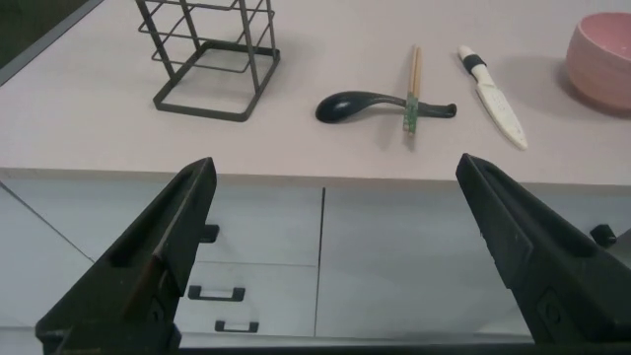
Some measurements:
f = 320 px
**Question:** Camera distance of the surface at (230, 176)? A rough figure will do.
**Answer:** It's roughly 32 cm from the lens.

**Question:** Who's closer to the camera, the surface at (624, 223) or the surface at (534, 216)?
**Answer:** Looks like the surface at (534, 216).

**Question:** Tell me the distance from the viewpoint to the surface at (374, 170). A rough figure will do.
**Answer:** The camera is 32 cm from the surface at (374, 170).

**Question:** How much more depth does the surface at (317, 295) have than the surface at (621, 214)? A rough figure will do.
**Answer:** The surface at (317, 295) is farther by 24 cm.

